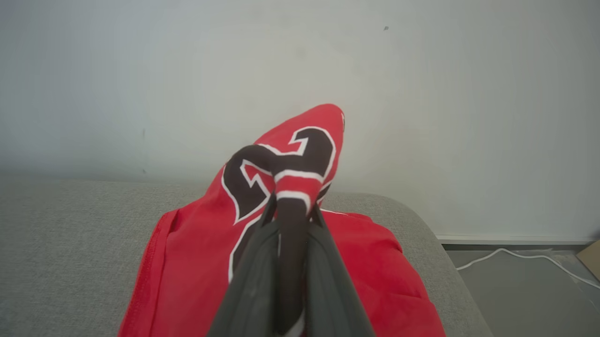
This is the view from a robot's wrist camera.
Query: does pixel (71,301) exceed 2.7 inches in distance from the camera
Return a boolean.
Result: True
Query: Depth reading at pixel (79,308)?
Result: ~5.9 inches
Query: Looking at this photo, what's the depth of pixel (51,318)?
Result: ~5.5 inches
